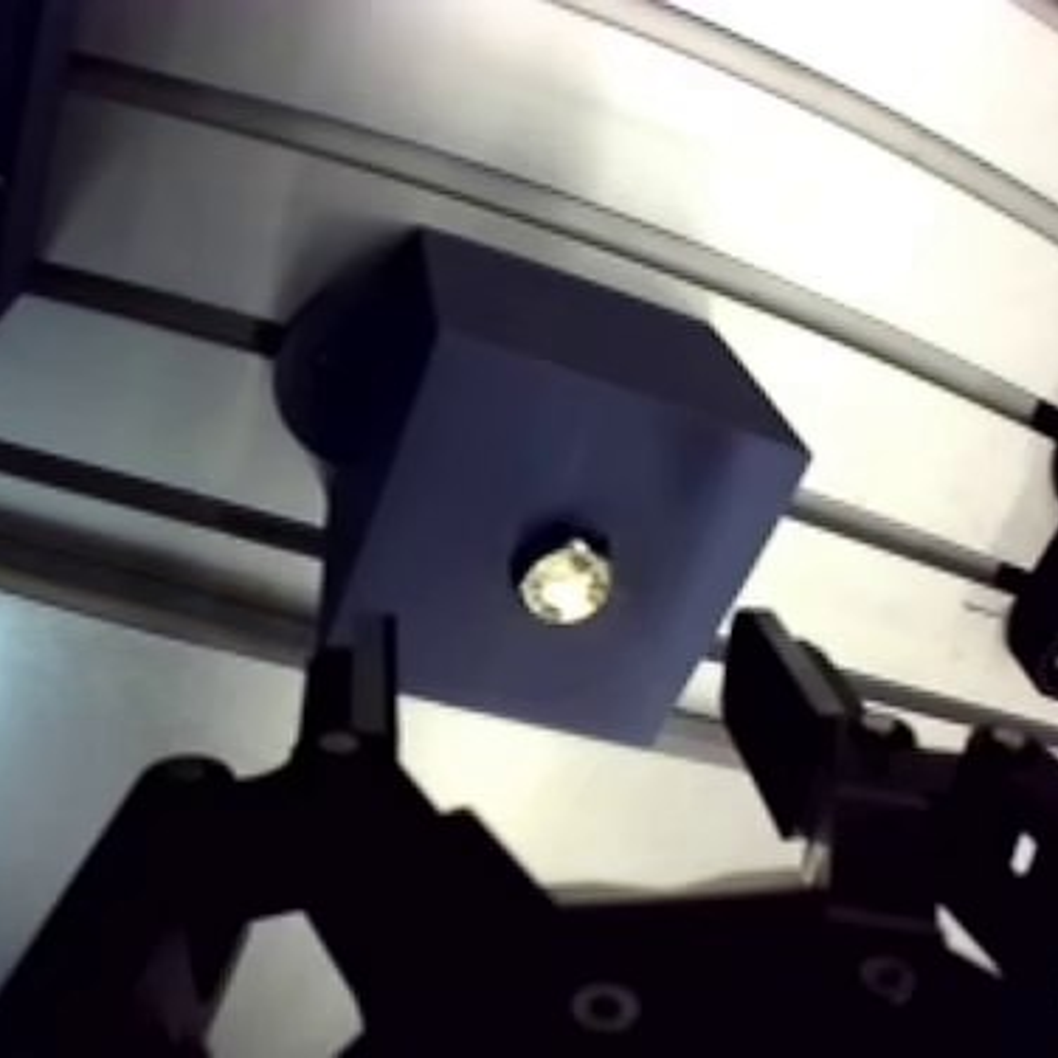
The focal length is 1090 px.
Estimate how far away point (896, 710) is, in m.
0.31
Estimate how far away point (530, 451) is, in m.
0.19
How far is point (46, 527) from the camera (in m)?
0.28
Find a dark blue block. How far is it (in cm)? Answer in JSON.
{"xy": [524, 409], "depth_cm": 18.4}
